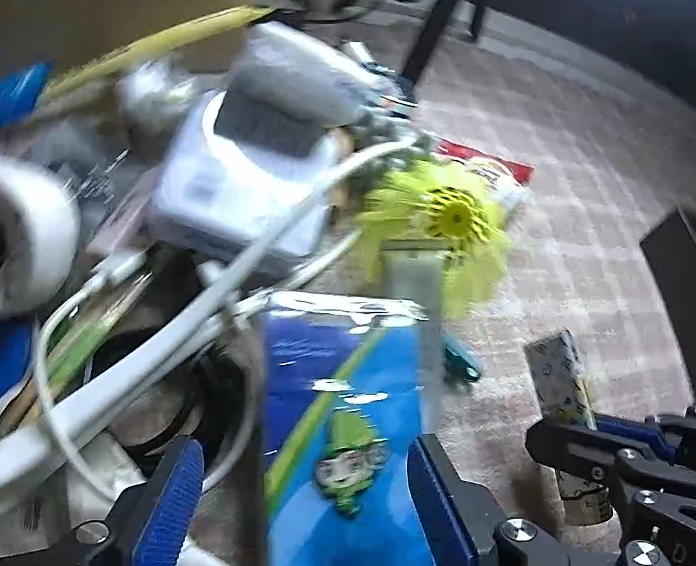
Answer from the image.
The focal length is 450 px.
Input: what's the gap in depth from the spot at 554,500 to the spot at 509,90
In metres, please.
Output: approx. 0.168 metres
Input: Check: the spot at 471,517 nearer than 0.045 metres to camera? True or false?
Output: false
Input: So how far away from us is the spot at 14,438 in this picture (metres)?
Output: approx. 0.096 metres
Input: What distance separates the spot at 344,421 from the camera (metres)?
Output: approx. 0.123 metres
Input: How far is the spot at 444,47 from me, looking through this camera (metres)?
Output: approx. 0.339 metres
Input: Work out how far the spot at 509,90 is from the spot at 444,47. In metres, please.
Output: approx. 0.066 metres
Input: How far off is the spot at 512,60 from whoever took this picture (metres)?
Output: approx. 0.367 metres
